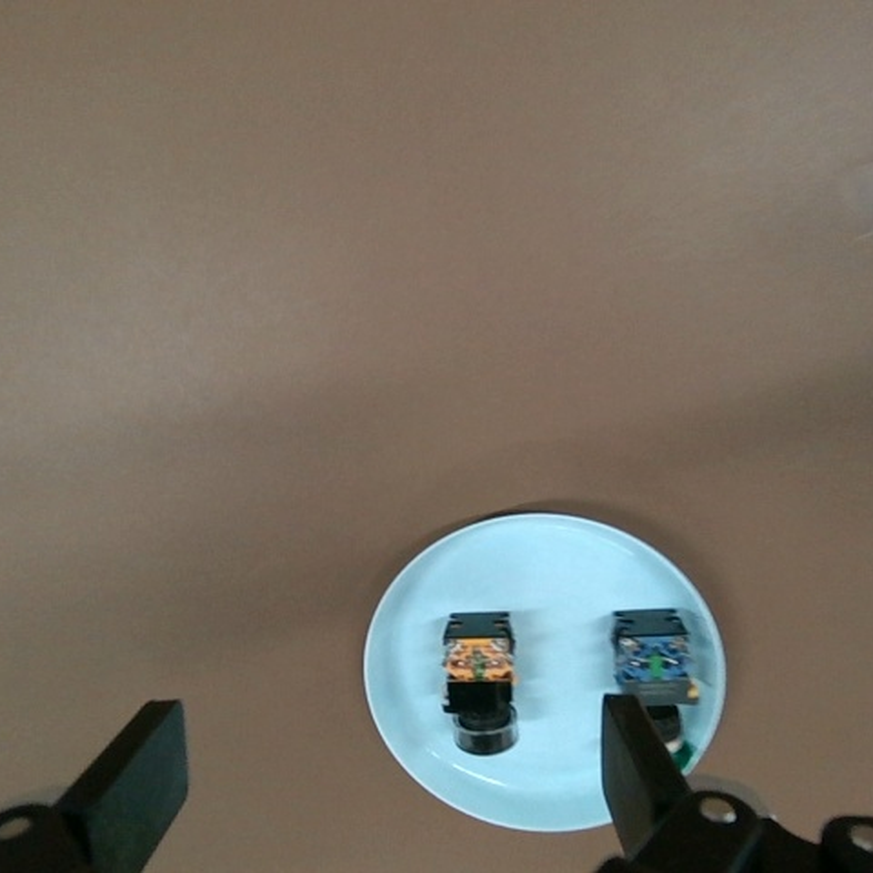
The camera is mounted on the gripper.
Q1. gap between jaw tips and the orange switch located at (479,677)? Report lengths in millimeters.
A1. around 195 millimeters

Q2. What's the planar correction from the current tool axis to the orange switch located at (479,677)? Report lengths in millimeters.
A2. 28 millimeters right; 69 millimeters down

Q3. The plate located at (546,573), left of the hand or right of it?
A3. right

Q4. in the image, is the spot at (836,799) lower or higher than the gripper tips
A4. lower

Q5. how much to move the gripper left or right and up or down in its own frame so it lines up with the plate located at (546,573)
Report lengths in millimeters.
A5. 63 millimeters right; 21 millimeters down

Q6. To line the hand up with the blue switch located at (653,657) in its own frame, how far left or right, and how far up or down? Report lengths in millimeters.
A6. 112 millimeters right; 56 millimeters down

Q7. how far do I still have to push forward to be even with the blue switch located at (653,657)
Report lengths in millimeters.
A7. around 171 millimeters

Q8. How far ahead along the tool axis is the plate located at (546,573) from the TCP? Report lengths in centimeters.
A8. around 19.6 centimeters

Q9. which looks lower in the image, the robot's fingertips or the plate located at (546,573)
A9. the robot's fingertips

